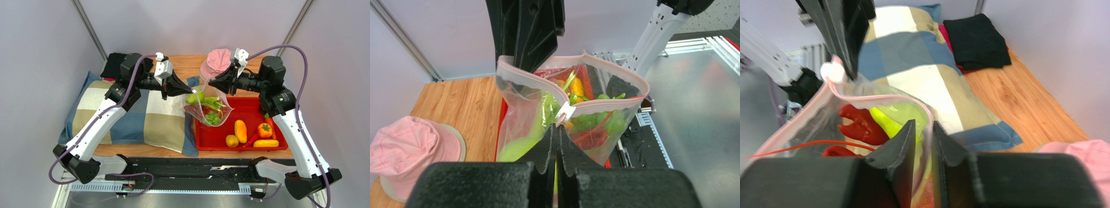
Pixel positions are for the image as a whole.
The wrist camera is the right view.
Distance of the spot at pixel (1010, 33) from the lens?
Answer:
0.761 meters.
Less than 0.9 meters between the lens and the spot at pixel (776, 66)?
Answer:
Yes.
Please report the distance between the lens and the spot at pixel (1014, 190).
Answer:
0.030 meters.
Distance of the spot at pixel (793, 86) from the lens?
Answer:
0.490 meters.
